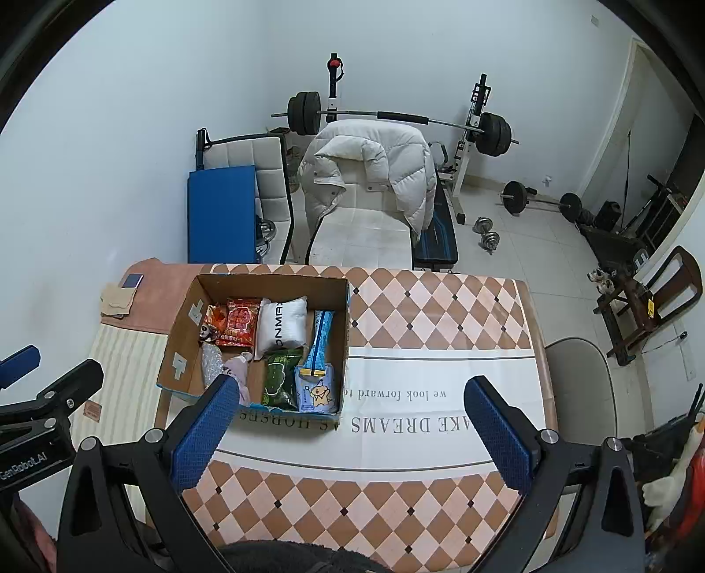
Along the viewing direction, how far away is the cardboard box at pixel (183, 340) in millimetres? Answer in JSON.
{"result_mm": 456}
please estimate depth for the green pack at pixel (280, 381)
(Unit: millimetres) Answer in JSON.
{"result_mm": 431}
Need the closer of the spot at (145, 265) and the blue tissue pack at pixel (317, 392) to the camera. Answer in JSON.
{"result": "blue tissue pack at pixel (317, 392)"}
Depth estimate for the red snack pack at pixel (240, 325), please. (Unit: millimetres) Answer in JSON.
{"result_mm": 505}
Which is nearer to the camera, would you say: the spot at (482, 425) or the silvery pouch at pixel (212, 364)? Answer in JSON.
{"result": "spot at (482, 425)"}
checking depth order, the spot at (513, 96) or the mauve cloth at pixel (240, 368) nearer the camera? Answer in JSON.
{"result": "mauve cloth at pixel (240, 368)"}
